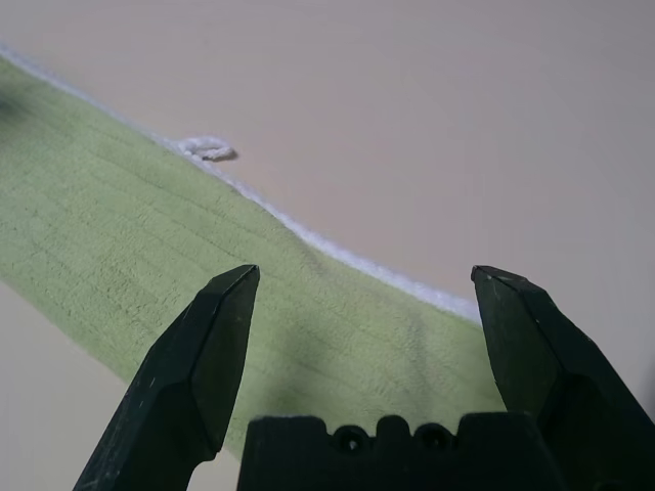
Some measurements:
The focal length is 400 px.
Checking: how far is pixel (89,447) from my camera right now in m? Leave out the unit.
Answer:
0.165
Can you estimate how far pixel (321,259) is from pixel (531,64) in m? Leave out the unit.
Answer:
0.289
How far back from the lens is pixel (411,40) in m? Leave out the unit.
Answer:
0.374
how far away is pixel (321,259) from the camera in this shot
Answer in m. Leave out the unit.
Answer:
0.226
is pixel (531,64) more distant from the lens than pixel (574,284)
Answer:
yes
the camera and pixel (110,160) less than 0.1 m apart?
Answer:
no
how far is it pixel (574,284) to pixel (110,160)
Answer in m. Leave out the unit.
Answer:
0.291
